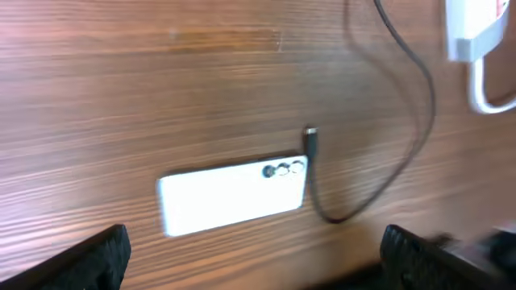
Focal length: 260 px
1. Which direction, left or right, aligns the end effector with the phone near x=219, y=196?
left
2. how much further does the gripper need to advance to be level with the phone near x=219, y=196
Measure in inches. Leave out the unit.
5
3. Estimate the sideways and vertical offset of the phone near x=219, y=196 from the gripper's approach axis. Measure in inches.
left 1 and down 3
